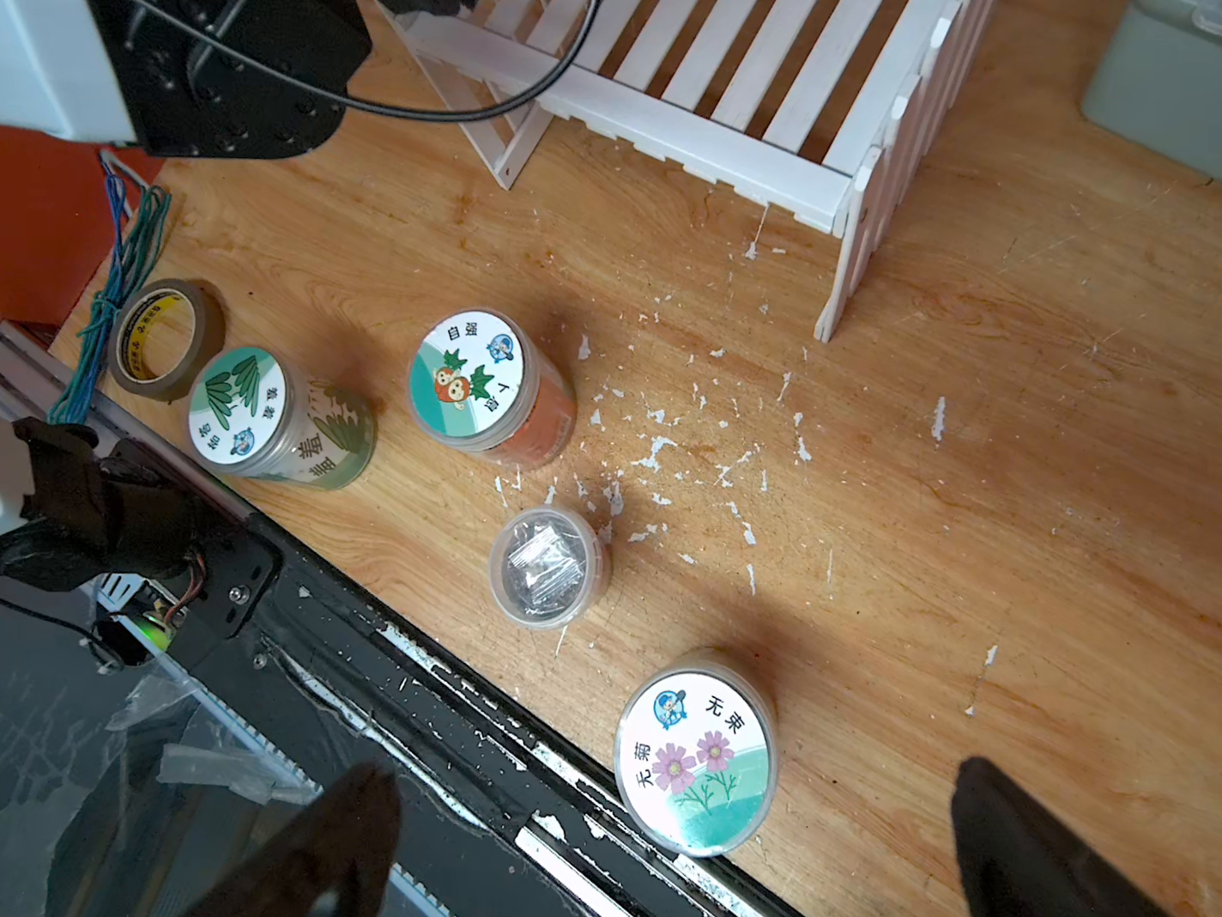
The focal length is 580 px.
**Question:** Quick check: width of the flower-lidded tub seen at x=695, y=729 in cm? A rough figure will do. Answer in a sentence.
**Answer:** The span of the flower-lidded tub seen at x=695, y=729 from edge to edge is 9 centimeters.

**Question:** Quick one: depth of the tape roll in cm? A rough figure will do. Answer in a sentence.
**Answer:** The image puts the tape roll at a depth of 51 centimeters.

**Question:** Judging from the image, how far is the flower-lidded tub seen at x=695, y=729 from the tape roll seen at x=168, y=296 in cm? A rough figure will do. Answer in a sentence.
**Answer:** The distance from the flower-lidded tub seen at x=695, y=729 to the tape roll seen at x=168, y=296 is 57 centimeters.

